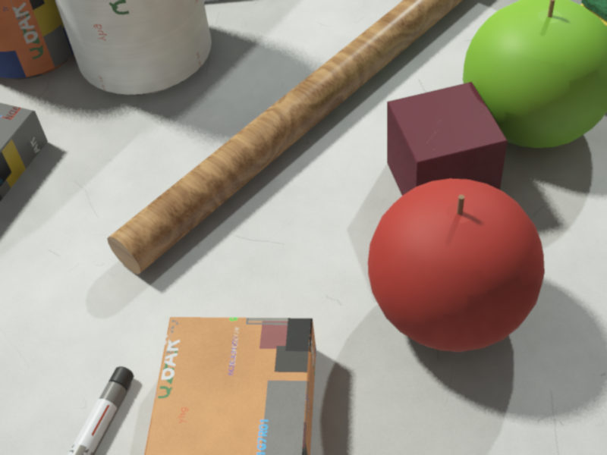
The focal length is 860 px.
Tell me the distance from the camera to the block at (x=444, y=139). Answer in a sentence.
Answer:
That's 42.9 centimetres.
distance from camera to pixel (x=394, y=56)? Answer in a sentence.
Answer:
I'd estimate 52.9 centimetres.
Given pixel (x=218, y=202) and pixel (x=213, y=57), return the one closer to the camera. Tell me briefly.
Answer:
pixel (x=218, y=202)
